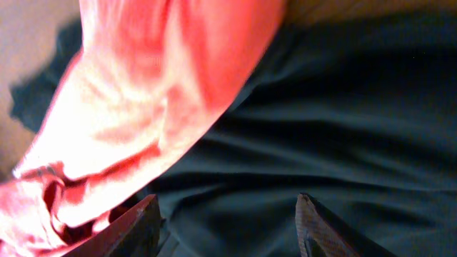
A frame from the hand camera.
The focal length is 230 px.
| the navy garment at (335,129) lateral side | Right |
| the navy garment at (335,129) distance from lens | 16.3 cm |
| EE-frame vertical error the navy garment at (335,129) | 0.2 cm up |
